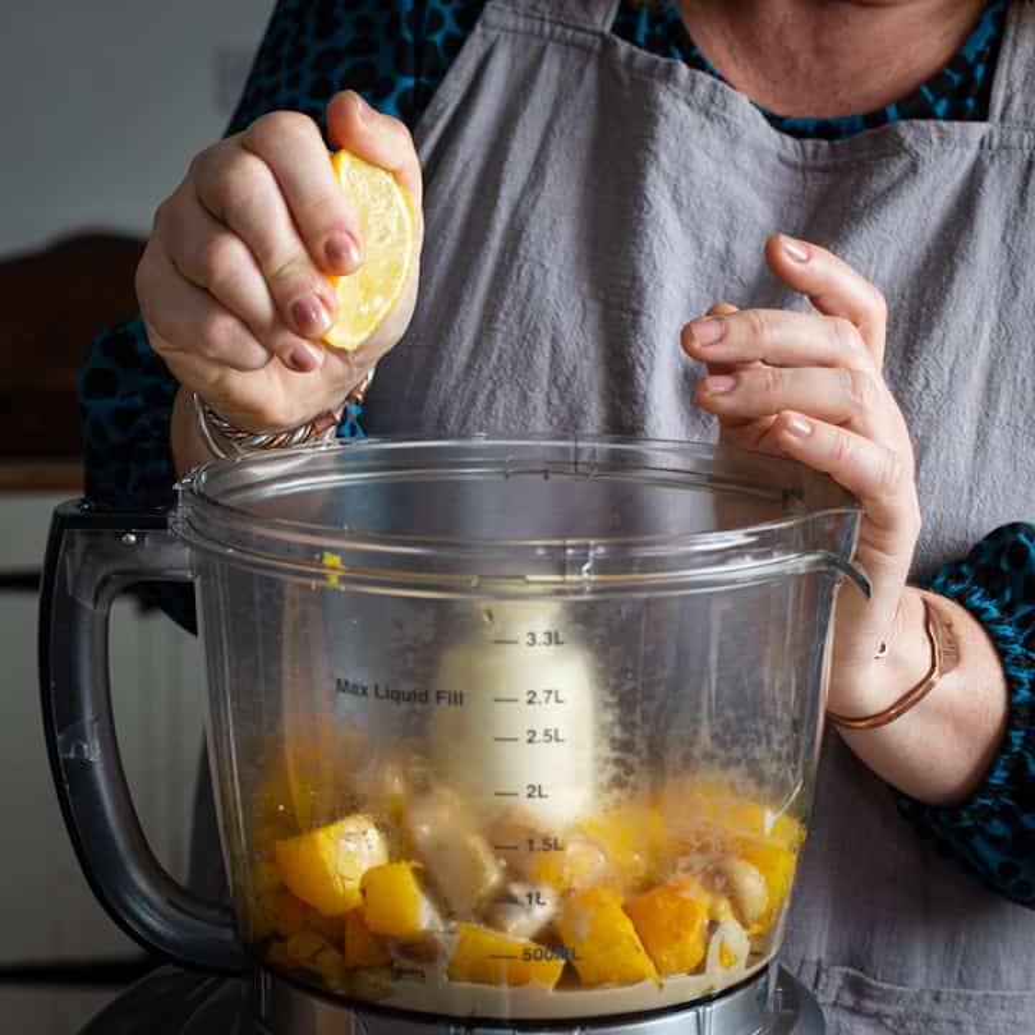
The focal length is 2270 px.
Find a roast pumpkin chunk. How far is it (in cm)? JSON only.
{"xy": [331, 863], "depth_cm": 66.2}
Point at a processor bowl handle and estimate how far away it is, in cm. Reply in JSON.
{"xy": [95, 743], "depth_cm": 71.7}
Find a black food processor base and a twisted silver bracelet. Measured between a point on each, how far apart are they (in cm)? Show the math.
Black food processor base: pixel (316, 1014), depth ≈ 68.0 cm
Twisted silver bracelet: pixel (269, 437), depth ≈ 81.3 cm
Gap across the image ≈ 18.0 cm
Depth gap = 81.3 - 68.0 = 13.3 cm
Straight-line distance = √(gap across the image² + depth gap²) = √(18.0² + 13.3²) = 22.4 cm
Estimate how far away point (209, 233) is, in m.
0.732
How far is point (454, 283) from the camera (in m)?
0.985
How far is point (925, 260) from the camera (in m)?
0.953
